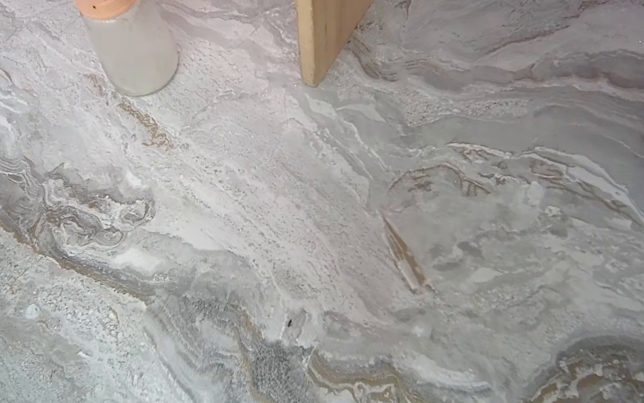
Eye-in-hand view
Camera distance of the bottle at pixel [119, 17]? Roughly is fine.
314 mm
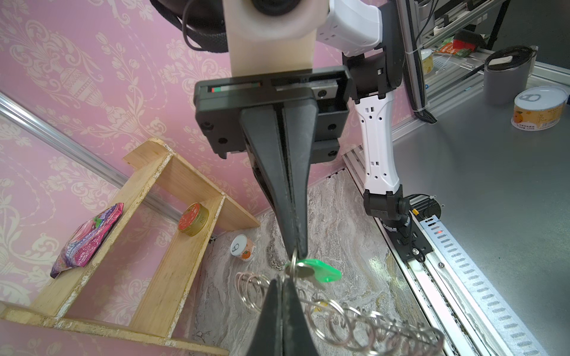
Camera distance of pixel [415, 104]? Roughly is fine.
670 mm
